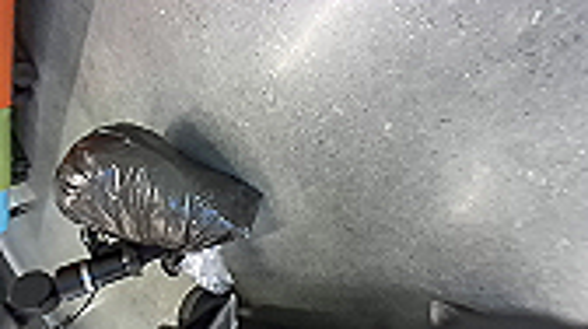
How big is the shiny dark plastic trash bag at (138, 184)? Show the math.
Physical size ~ 31.0 cm
Opposite edges: (64, 160), (250, 222)
Size in the image = sqrt((250 - 64)**2 + (222 - 160)**2) = 196 px
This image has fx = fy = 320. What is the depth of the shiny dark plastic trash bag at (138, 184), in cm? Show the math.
Distance from the camera = focal length * physical size / size in the image = 320 * 31.0 / 196 = 50.6 cm
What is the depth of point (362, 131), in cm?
42.3
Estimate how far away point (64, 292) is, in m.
0.554
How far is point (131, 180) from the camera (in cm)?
49.4
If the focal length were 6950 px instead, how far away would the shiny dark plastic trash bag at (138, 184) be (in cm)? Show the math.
Distance from the camera = focal length * physical size / size in the image = 6950 * 31.0 / 196 = 1099.2 cm
